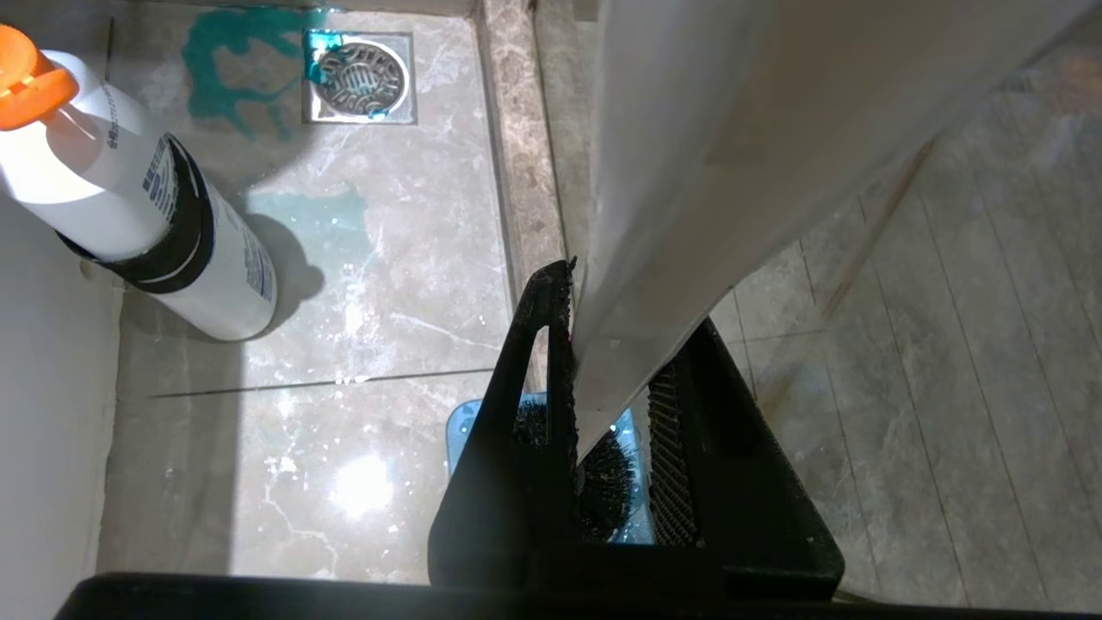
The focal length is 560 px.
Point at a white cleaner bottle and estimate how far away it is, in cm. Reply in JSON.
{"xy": [130, 199], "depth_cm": 24.6}
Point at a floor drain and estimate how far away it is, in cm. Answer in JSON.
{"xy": [359, 77], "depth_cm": 52.4}
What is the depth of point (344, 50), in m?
0.528
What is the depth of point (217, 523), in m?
0.398
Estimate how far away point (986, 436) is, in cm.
53.1
